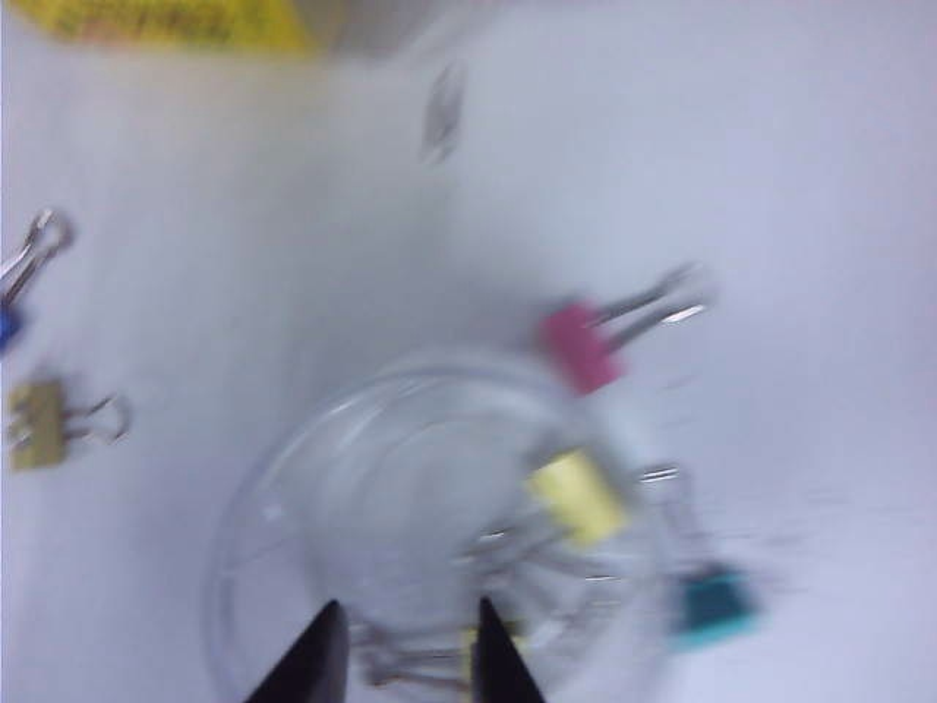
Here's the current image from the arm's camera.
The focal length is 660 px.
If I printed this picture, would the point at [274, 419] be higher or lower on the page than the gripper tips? higher
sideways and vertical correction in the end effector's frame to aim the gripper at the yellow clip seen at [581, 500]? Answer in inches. right 1.5 and down 2.2
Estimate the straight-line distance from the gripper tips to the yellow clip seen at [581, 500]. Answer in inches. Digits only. 4.1
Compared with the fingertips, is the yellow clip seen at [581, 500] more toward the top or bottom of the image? top
